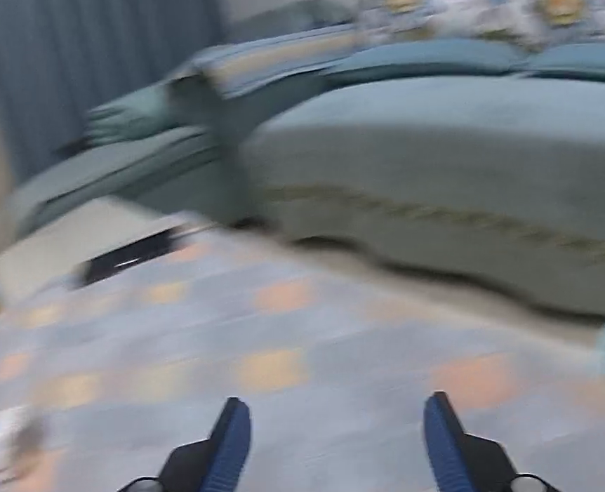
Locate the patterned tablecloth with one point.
(x=213, y=367)
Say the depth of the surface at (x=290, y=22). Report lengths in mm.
Approx. 1889 millimeters.
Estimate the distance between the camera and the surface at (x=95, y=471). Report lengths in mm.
Approx. 244 millimeters.
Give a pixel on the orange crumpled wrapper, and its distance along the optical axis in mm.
I don't see an orange crumpled wrapper.
